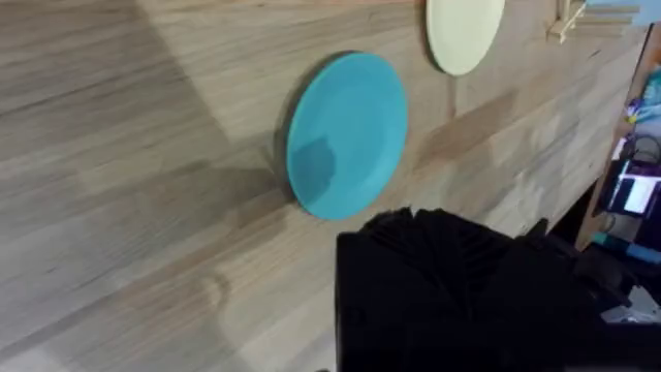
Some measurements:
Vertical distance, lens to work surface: 17.8 centimeters
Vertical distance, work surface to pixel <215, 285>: 0.0 centimeters
